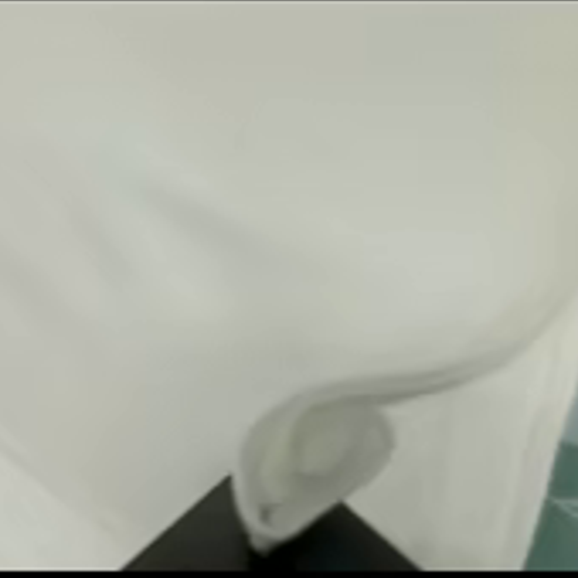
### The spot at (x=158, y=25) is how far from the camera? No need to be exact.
22 cm

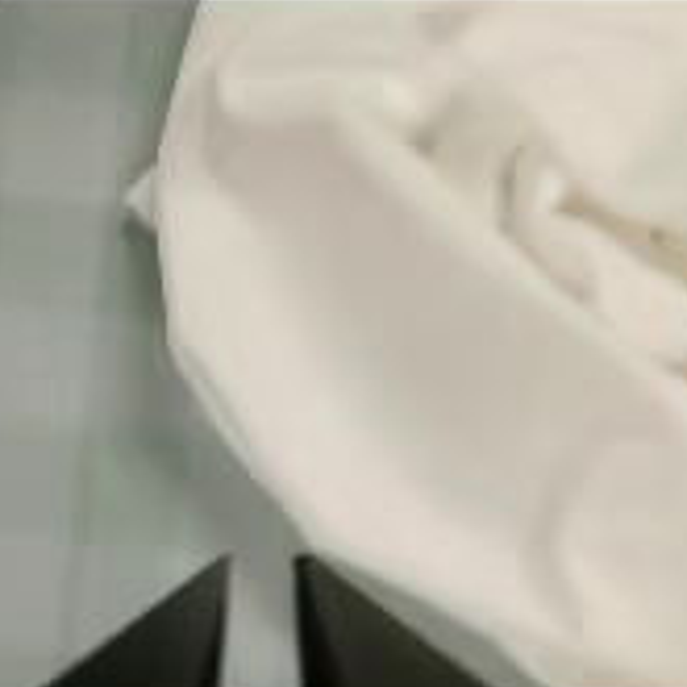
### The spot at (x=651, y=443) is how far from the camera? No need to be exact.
33 cm

